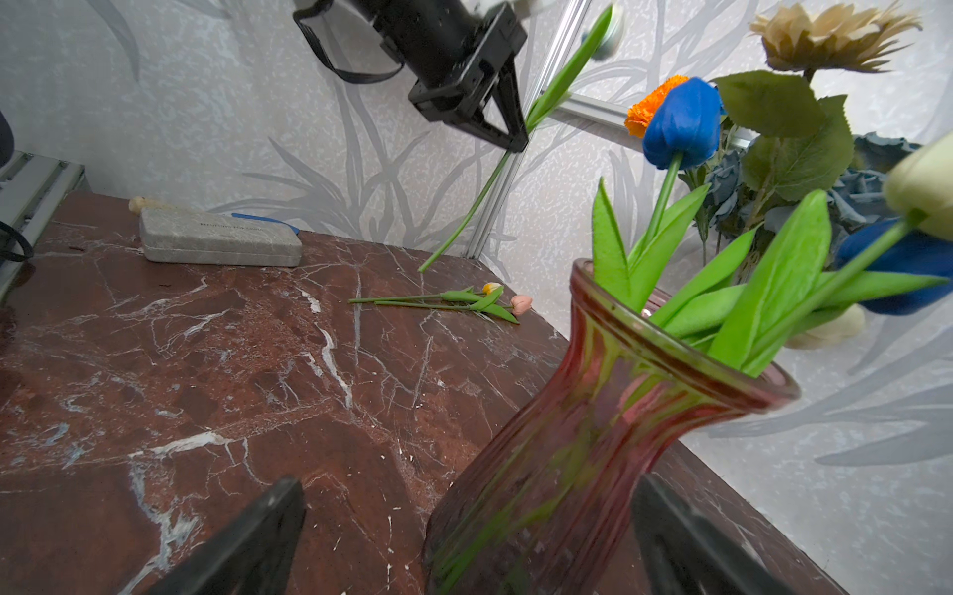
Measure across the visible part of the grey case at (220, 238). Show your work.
Actual span ~ 6.5 cm
Opposite edges: (218, 264), (222, 215)
Span in pixels = sqrt((222 - 218)**2 + (264 - 215)**2) = 49 px
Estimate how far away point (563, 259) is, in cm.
74.7
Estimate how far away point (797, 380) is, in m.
0.465
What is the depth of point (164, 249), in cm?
36.7
